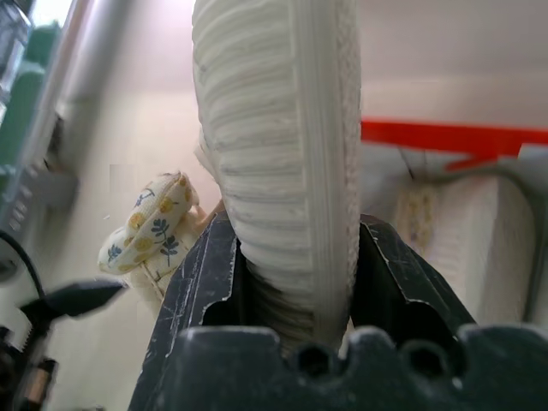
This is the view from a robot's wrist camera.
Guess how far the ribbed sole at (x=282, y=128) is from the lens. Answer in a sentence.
The distance from the camera to the ribbed sole at (x=282, y=128) is 5.5 cm.

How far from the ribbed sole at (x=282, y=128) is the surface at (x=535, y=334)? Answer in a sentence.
Measured point to point, the surface at (x=535, y=334) and the ribbed sole at (x=282, y=128) are 5.7 cm apart.

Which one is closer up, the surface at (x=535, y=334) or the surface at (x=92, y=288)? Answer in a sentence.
Between the surface at (x=535, y=334) and the surface at (x=92, y=288), the one more in the foreground is the surface at (x=535, y=334).

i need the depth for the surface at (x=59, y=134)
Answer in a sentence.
Relative to the camera, the surface at (x=59, y=134) sits at a depth of 43.8 cm.

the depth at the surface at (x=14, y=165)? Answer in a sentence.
The surface at (x=14, y=165) has a depth from the camera of 35.6 cm.

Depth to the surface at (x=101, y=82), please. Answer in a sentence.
From the viewpoint of this photo, the surface at (x=101, y=82) is 41.6 cm away.

